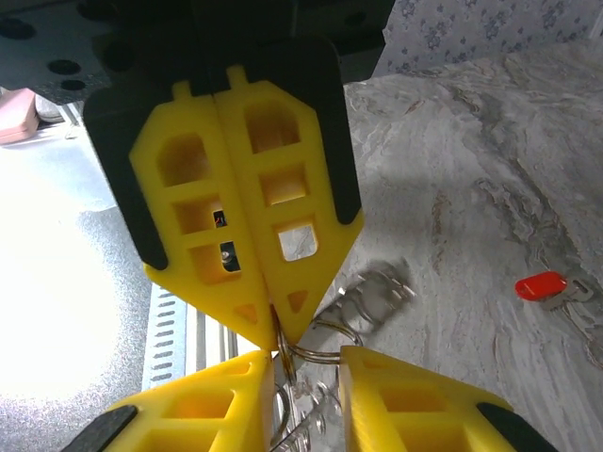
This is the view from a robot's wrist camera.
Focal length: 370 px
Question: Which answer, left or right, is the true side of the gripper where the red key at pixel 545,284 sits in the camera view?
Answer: Right.

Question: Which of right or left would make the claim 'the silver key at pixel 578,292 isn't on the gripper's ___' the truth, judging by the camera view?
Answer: Left.

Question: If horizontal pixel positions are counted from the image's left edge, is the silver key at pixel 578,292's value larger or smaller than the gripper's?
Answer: Larger.

